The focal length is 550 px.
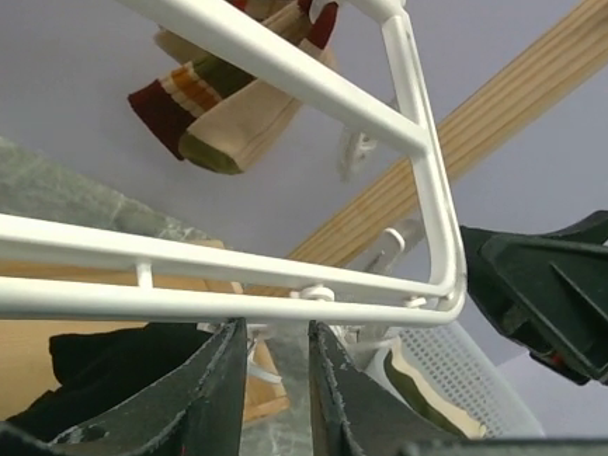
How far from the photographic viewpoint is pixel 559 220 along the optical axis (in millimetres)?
835

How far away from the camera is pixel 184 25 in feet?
0.57

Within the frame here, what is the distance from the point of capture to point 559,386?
101.1 cm

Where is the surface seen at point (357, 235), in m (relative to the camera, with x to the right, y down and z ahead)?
(0.052, 0.007, 0.541)

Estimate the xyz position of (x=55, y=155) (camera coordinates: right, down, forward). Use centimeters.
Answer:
(-31.3, -9.2, 69.5)

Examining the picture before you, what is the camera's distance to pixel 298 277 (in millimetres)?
181

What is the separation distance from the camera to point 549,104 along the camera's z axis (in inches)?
16.98

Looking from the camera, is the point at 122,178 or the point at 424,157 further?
the point at 122,178

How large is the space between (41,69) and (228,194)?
0.27 meters

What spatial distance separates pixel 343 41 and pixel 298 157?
17.0 cm

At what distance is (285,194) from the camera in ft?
2.53

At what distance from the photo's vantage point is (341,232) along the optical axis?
0.56 m

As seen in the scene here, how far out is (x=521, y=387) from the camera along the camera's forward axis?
1.07 metres

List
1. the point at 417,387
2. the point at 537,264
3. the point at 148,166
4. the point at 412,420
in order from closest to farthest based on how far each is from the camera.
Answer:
the point at 412,420
the point at 537,264
the point at 148,166
the point at 417,387

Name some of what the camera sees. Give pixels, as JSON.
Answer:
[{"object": "hanger", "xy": [274, 68]}]

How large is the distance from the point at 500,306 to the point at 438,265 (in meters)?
0.08

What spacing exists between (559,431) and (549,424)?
22 mm

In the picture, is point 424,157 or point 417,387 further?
point 417,387
